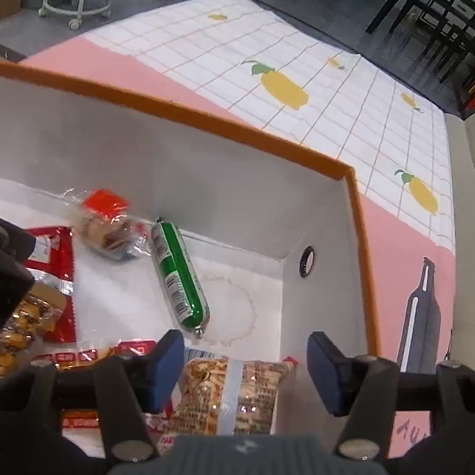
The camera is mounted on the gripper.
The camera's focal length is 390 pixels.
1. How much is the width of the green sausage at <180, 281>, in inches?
Around 0.9 in, I'd say.
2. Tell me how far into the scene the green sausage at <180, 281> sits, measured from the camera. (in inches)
Somewhere near 10.1 in.
